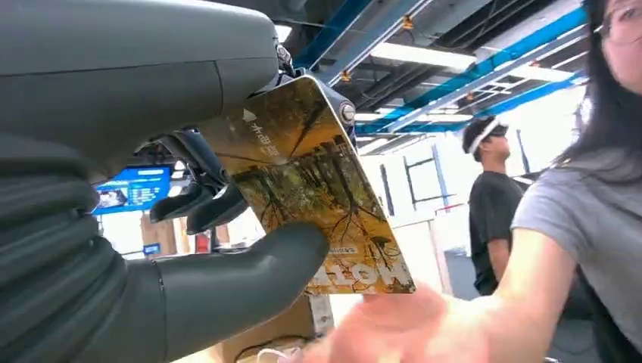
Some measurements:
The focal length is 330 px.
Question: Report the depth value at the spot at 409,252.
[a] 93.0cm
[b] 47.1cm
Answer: b

